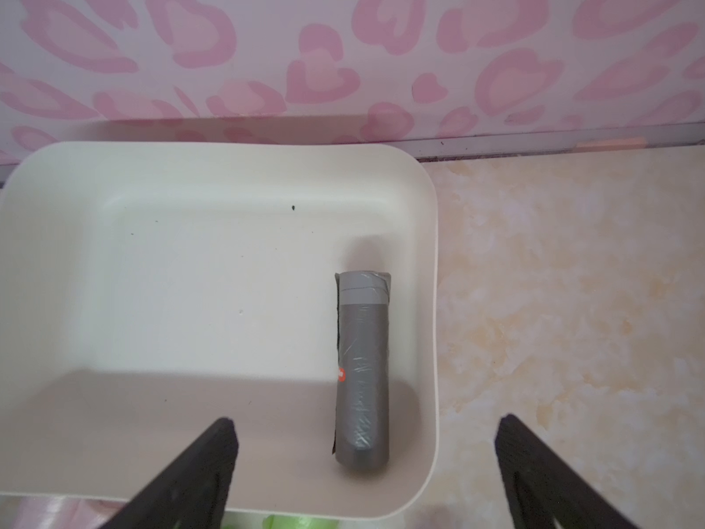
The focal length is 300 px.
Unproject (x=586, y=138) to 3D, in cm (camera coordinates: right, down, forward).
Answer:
(26.5, -13.3, 32.7)

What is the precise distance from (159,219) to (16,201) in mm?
101

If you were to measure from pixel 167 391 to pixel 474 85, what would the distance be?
39.2cm

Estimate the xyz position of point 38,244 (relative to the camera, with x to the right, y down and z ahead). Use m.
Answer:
(-0.273, -0.017, 0.267)

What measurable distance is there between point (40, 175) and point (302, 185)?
22.1cm

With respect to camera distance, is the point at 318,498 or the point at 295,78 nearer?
the point at 318,498

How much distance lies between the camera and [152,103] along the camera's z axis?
280 millimetres

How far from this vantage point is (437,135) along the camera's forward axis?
327mm

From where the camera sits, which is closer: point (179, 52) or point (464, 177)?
point (179, 52)

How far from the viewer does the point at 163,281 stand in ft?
1.018

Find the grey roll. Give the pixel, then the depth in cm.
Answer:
(362, 366), 24.3 cm

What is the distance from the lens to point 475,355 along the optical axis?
28.2 cm

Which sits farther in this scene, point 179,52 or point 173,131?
point 173,131

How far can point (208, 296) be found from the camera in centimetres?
30.5

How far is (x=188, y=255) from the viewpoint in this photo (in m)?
0.314

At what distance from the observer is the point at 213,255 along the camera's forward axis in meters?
0.313

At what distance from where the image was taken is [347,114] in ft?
0.969

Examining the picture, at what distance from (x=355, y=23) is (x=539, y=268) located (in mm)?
263

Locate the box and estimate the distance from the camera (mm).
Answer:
(57, 192), 273 mm
